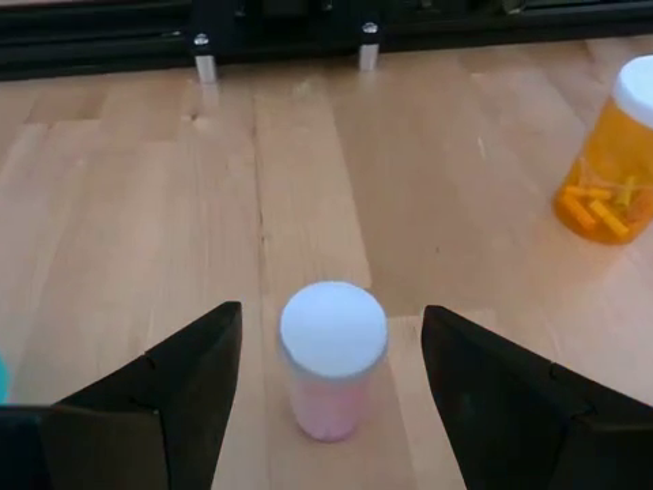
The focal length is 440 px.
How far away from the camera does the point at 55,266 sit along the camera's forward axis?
0.191 metres

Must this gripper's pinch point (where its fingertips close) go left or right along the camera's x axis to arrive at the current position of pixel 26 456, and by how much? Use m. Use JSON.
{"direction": "left", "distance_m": 0.026}

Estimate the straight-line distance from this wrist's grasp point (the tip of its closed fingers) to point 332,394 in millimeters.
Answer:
19

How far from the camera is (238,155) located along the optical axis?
24.2 centimetres

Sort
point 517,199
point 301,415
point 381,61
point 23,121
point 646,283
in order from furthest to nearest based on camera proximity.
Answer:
point 381,61 → point 23,121 → point 517,199 → point 646,283 → point 301,415

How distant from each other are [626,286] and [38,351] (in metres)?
0.243

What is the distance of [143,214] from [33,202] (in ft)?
0.201

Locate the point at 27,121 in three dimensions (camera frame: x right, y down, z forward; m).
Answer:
(-0.185, -0.076, 0.258)

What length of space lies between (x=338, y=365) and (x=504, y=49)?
0.296 m

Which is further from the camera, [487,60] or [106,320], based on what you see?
[487,60]

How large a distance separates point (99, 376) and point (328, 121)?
7.16 inches

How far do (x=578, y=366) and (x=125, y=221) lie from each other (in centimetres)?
20.5

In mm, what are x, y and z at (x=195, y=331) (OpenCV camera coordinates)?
(-26, 17, 85)

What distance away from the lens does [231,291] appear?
0.609ft

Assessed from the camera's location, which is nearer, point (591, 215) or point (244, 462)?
point (244, 462)

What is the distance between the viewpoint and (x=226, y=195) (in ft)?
0.729

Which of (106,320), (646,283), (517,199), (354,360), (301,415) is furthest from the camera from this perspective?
(517,199)

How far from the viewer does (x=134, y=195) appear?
0.724 ft

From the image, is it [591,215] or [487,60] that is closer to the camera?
[591,215]

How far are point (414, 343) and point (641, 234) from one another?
12.5 cm

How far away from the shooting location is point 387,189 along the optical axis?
227 mm

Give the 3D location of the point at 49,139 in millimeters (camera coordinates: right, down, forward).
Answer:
(-164, -63, 248)

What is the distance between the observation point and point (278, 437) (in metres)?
0.149

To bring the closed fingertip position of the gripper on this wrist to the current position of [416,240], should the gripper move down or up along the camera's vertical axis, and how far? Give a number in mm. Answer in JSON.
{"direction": "up", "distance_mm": 22}

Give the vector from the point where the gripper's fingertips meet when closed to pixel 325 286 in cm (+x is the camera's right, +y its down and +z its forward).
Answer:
(-0.2, -0.9, 0.9)

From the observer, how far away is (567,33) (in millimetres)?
326

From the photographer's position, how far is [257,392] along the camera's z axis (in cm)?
15.9
